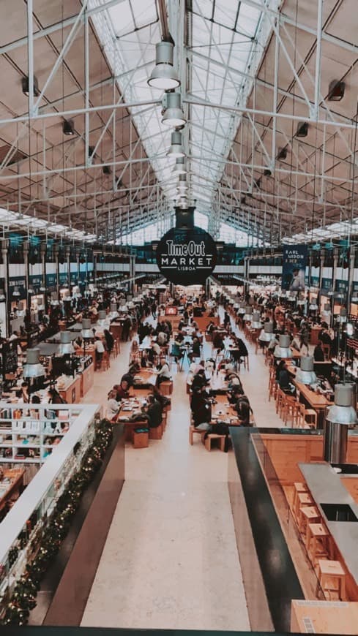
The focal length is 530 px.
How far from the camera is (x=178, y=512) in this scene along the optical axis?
8.27 metres

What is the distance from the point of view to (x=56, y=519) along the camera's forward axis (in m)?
5.71

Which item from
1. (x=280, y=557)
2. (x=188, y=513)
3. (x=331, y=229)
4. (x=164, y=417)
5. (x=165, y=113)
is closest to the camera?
(x=280, y=557)

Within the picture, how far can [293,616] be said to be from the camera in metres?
4.09

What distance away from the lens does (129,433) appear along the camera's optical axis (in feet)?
37.3

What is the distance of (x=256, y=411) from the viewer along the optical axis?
13695 millimetres

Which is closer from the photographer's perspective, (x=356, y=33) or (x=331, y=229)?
(x=356, y=33)

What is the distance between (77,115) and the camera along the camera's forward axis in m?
13.2

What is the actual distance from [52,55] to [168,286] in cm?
3564

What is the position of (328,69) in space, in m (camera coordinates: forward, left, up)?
(8.89, -2.53, 4.20)

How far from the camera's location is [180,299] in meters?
39.1

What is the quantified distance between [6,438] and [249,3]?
327 inches

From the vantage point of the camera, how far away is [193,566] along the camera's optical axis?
22.4 feet

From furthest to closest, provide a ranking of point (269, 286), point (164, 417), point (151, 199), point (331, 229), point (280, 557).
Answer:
point (269, 286) → point (151, 199) → point (331, 229) → point (164, 417) → point (280, 557)

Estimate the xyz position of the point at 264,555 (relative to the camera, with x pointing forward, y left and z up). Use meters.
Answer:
(5.30, -0.86, -2.40)

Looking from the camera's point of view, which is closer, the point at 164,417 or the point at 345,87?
the point at 345,87

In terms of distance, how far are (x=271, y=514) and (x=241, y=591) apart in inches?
45.0

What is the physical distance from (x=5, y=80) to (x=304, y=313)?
2235cm

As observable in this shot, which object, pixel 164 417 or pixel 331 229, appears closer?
pixel 164 417

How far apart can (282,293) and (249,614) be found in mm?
27155

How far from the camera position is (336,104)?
32.9 feet

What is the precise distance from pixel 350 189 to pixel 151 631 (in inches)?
648

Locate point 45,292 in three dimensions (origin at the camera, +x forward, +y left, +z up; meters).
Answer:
(28.62, 7.29, 1.41)
